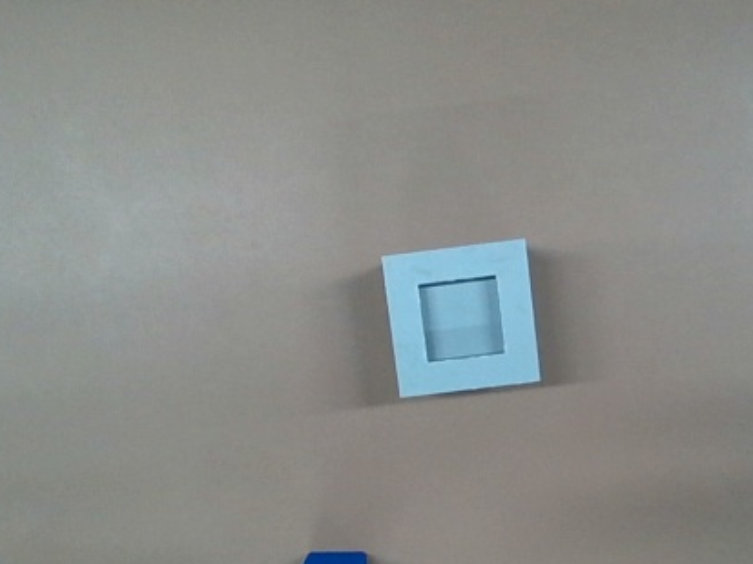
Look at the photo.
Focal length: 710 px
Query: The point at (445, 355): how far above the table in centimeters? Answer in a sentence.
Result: It's 7.3 cm up.
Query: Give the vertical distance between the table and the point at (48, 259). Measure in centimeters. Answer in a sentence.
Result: Its height is 0.0 cm.
